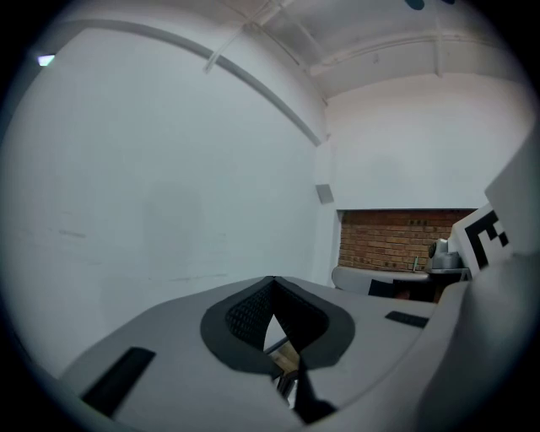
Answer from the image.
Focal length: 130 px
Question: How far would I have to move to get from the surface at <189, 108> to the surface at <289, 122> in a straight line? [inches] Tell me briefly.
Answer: It comes to 31.6 inches.

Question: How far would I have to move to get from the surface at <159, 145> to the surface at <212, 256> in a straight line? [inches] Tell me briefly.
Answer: It comes to 21.1 inches.

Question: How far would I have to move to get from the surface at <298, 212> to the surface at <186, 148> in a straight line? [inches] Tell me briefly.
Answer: It comes to 33.7 inches.

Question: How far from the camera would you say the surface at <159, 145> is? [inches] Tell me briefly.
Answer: 15.0 inches or so.

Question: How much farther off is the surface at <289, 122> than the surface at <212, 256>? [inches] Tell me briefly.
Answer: It's 15.7 inches farther away.

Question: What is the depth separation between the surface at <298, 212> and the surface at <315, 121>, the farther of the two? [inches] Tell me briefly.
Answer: Roughly 6.1 inches.

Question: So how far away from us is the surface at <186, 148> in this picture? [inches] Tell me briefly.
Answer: Close to 18.0 inches.

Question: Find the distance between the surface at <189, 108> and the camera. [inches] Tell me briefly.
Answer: It's roughly 17.2 inches from the lens.

